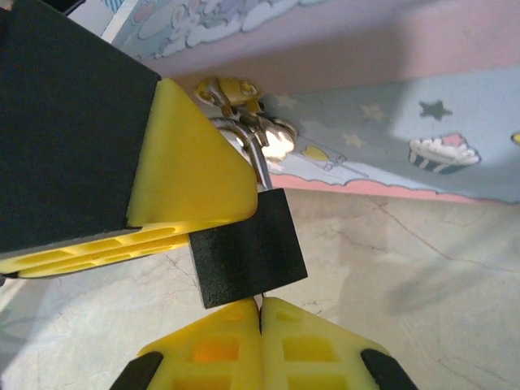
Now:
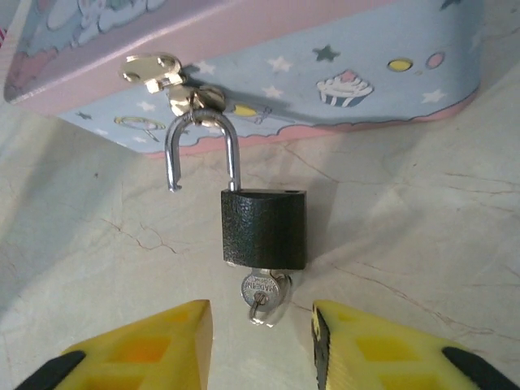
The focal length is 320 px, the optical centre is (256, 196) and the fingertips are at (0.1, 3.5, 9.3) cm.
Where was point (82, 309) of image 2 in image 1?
[123, 344]
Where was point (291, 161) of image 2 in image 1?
[385, 223]
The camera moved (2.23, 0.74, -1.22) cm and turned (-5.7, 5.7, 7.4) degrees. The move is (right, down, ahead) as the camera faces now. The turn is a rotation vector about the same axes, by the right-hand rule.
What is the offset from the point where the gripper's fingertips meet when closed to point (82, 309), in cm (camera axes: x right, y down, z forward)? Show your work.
Same point in image 1: (123, 344)
Lens distortion: small
Without the rotation = (123, 344) rotated by (5.7, -5.7, -7.4) degrees = (109, 330)
Shift in x = 109 - 82 = 27 px
Pixels from centre = 109 - 256 = -147 px
Depth = (focal length * move right - pixels from centre * move ahead) / shift = (320 * 2.23 - (-147) * (-1.22)) / 27 = (713.6 - 179.34) / 27 = 534.26 / 27 = 19.8 cm
Right of the camera: about -10.9 cm
Down from the camera: about 7.1 cm
Offset = (right, down, depth) - fingertips = (-10.9, 7.1, 19.8) - (0.1, 3.5, 9.3) = (-11.0, 3.6, 10.5) cm
If I closed now, would that point be between the fingertips? no
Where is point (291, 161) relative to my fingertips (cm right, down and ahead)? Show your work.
Same point in image 1: (385, 223)
Lens distortion: small
Without the rotation = (385, 223) rotated by (5.7, -5.7, -7.4) degrees = (350, 177)
Shift in x = 350 - 291 = 59 px
Pixels from centre = 350 - 256 = 94 px
Depth = (focal length * move right - pixels from centre * move ahead) / shift = (320 * 2.23 - 94 * (-1.22)) / 59 = (713.6 - (-114.68)) / 59 = 828.28 / 59 = 14.0 cm
Right of the camera = (x - centre x) * depth / focal length = (291 - 256) * 14.0 / 320 = 1.5 cm
Down from the camera = (y - centre y) * depth / focal length = (161 - 196) * 14.0 / 320 = -1.5 cm
Offset = (right, down, depth) - fingertips = (1.5, -1.5, 14.0) - (0.1, 3.5, 9.3) = (1.4, -5.0, 4.7) cm
If I closed now, would that point be between the fingertips? no
